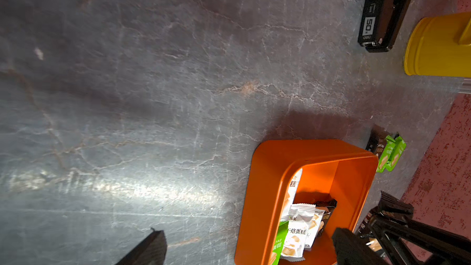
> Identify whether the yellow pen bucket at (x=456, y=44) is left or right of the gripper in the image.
Right
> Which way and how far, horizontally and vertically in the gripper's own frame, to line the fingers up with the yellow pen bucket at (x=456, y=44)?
Right: 303 mm / up: 86 mm
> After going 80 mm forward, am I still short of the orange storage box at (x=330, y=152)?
Yep
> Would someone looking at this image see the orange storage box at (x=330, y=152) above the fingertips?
Yep
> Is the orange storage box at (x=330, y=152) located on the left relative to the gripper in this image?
Nope
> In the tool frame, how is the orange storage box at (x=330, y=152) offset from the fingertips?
Right: 93 mm / down: 20 mm / forward: 115 mm
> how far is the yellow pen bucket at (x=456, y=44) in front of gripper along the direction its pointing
228 mm
